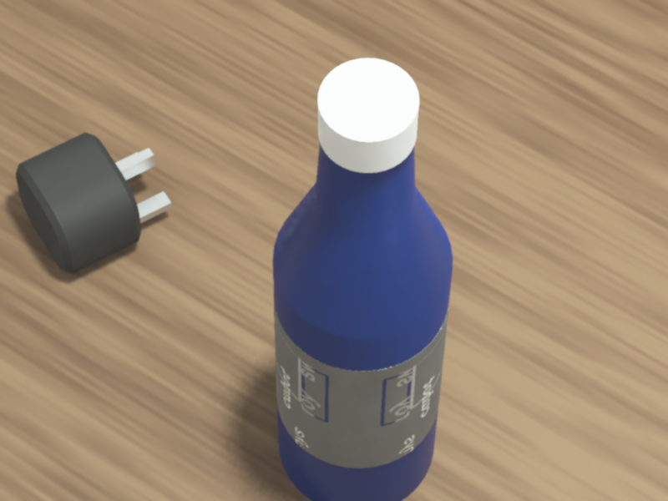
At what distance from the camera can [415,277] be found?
73.3 centimetres

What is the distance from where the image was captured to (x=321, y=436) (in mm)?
810

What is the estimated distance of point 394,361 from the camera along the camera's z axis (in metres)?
0.76

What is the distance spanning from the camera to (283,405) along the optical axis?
82.0 centimetres

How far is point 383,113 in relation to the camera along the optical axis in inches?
26.54

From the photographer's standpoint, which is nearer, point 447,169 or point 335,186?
point 335,186

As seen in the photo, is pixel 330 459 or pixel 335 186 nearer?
pixel 335 186

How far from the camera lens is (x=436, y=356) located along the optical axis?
78.3 centimetres

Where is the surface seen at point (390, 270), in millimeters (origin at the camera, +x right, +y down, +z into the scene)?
(18, 7, 725)

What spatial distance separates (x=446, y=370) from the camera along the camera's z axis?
89.1 centimetres

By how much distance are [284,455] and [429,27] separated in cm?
21.9

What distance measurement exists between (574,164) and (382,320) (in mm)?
228

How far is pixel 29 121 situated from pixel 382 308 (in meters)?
0.27

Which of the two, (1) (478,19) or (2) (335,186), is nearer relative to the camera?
(2) (335,186)

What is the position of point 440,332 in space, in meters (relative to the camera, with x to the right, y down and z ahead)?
(0.036, 0.028, 0.771)

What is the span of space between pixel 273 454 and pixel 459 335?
0.09m

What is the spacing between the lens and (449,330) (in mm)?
900
